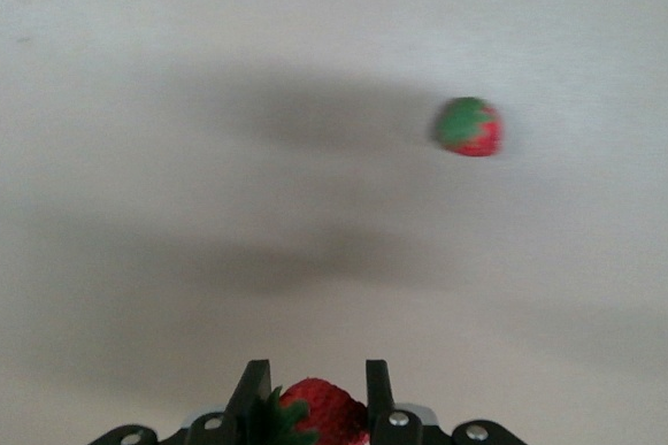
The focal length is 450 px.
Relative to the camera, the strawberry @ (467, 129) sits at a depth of 23.1 cm.
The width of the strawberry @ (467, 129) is 3.6 cm.
